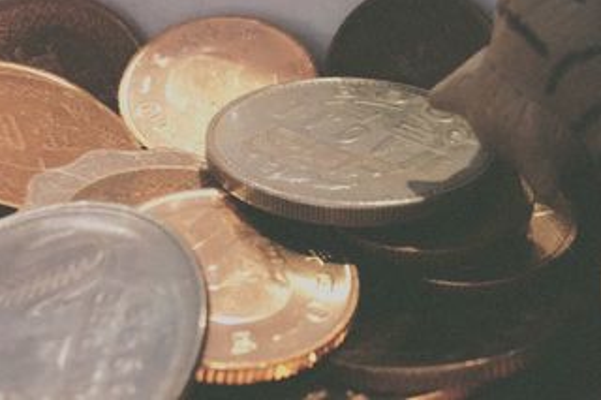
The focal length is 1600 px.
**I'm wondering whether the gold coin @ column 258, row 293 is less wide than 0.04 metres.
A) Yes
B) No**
A

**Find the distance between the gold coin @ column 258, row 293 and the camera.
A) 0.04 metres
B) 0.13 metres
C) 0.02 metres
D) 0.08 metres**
B

